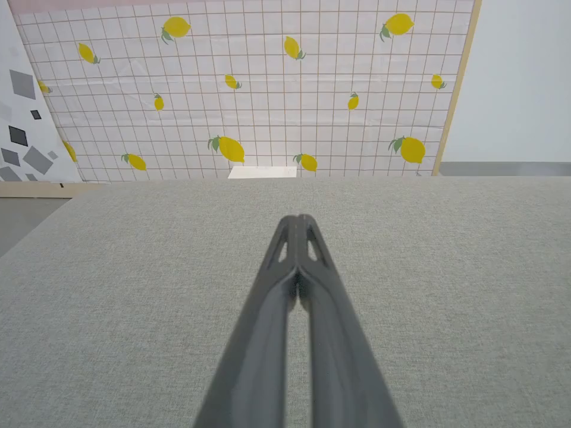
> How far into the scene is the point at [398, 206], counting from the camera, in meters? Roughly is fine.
0.37 meters.
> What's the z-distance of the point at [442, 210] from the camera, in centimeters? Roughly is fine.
36 centimeters.
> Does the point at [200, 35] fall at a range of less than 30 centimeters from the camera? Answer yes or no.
No.
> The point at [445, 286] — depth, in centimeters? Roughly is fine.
26 centimeters.
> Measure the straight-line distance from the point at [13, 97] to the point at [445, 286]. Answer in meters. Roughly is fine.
1.23 meters.
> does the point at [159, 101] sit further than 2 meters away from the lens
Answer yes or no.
No.
